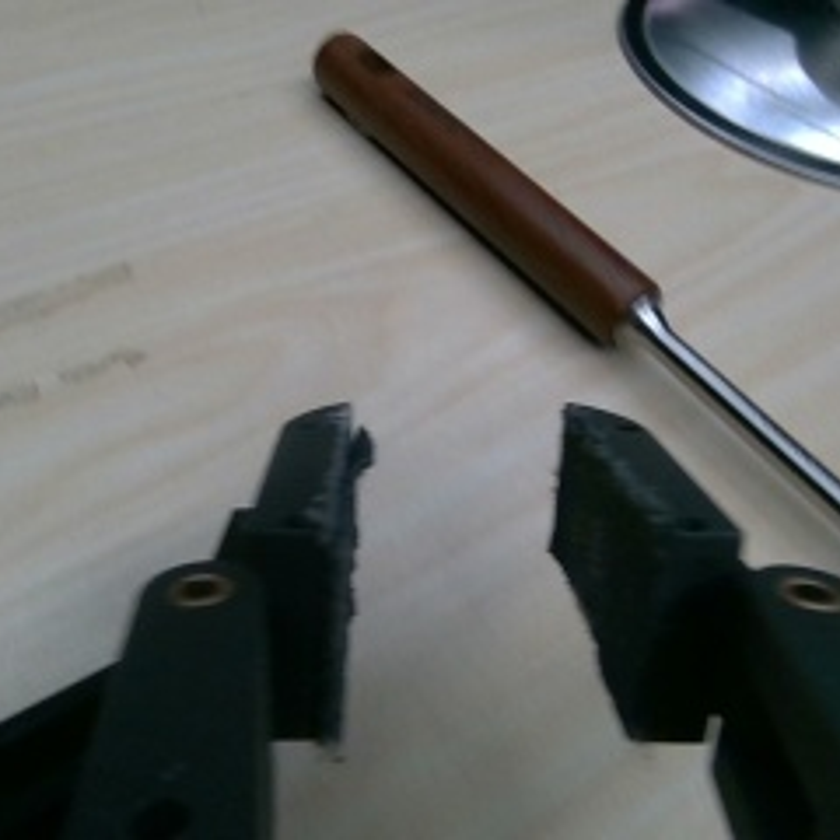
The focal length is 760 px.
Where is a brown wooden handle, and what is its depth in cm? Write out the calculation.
Pixel: (575, 267)
Endpoints: (454, 209), (503, 154)
Span in pixels = √((503 − 454)² + (209 − 154)²) = 74 px
True span ≈ 1.8 cm
Distance = focal length × true span ÷ span in pixels = 760 × 1.8 ÷ 74 = 18.5 cm
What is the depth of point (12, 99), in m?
0.22
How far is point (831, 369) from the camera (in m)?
0.18
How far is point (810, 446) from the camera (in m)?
0.17
